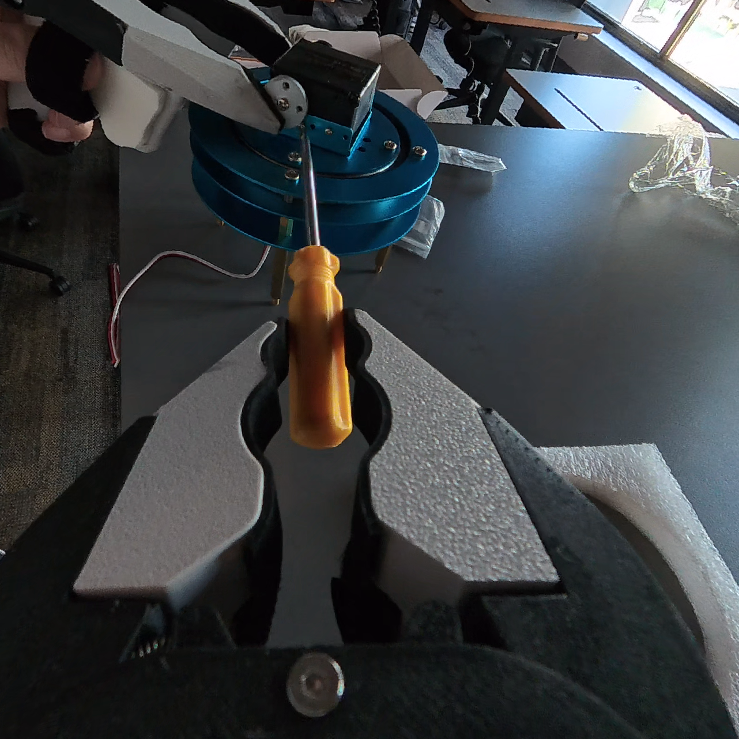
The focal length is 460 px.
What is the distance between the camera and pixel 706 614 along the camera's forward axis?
7.83 inches

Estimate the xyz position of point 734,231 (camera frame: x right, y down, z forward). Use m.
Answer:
(0.302, -0.118, 0.422)

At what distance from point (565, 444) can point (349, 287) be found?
0.458 feet

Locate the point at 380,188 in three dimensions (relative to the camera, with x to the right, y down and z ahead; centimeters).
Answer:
(0.3, -7.9, 20.0)

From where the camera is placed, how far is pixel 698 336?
321mm

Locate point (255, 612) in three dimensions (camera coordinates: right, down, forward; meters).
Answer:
(-0.041, 0.084, 0.160)

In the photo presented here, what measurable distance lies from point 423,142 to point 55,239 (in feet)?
6.537

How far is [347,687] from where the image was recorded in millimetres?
51

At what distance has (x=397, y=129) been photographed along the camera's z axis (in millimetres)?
234

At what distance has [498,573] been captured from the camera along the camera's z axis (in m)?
0.068

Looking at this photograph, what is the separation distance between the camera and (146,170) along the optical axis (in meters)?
0.283

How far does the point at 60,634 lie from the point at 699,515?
0.872ft

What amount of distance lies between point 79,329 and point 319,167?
1643 mm

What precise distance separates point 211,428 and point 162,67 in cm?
15.7

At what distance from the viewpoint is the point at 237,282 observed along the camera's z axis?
0.248 meters

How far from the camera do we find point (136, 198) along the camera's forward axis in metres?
0.266

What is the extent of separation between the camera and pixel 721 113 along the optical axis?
11.206 feet

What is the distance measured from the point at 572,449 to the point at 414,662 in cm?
19.0
